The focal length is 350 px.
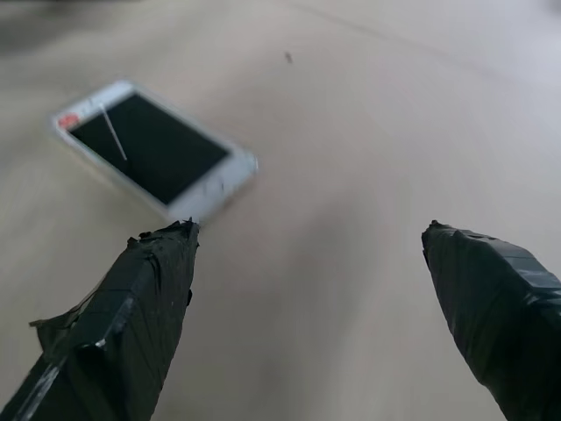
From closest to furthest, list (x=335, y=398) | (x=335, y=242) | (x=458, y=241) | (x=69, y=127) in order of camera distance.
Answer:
1. (x=458, y=241)
2. (x=335, y=398)
3. (x=335, y=242)
4. (x=69, y=127)

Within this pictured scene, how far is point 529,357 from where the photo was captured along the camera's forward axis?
0.06m

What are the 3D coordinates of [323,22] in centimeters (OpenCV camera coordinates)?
(3.9, -15.2, 27.8)

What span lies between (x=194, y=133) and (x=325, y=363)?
142 mm

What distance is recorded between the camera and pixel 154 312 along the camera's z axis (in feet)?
0.23

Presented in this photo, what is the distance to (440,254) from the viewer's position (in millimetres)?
92

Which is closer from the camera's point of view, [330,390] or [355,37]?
[330,390]

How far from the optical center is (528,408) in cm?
6.1

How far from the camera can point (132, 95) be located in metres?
0.22

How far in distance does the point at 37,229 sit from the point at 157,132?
8.1 centimetres

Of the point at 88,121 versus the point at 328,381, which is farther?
the point at 88,121

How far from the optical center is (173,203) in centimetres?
17.4

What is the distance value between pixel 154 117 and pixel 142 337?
17.2 centimetres

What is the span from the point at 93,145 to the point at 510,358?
20.9cm

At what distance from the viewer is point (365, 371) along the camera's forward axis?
0.425 ft

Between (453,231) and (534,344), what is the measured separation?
34 millimetres

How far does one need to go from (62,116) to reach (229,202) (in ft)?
0.40

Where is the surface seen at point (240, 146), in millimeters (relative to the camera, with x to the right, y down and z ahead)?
(-21, -38, 208)

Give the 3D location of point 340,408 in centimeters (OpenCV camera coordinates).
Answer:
(2.3, 7.2, 12.4)

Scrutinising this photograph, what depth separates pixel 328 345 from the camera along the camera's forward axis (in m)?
0.14

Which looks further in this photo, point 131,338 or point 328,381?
point 328,381

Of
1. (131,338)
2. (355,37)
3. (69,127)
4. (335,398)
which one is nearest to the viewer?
(131,338)

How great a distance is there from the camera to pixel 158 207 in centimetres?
17.5
